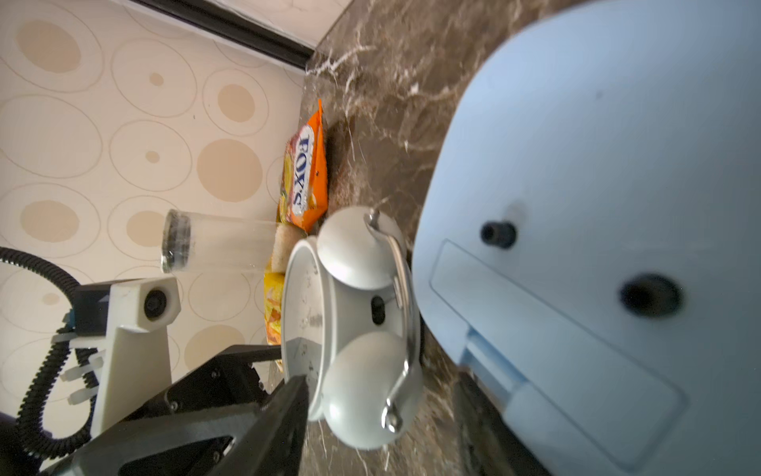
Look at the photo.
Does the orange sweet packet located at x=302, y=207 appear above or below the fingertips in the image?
above
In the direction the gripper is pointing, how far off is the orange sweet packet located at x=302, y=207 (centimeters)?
22.2
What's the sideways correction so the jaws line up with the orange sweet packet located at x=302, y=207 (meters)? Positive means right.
-0.089
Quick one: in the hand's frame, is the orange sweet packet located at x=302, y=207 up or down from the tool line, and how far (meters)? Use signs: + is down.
0.020
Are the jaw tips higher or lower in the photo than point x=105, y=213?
lower
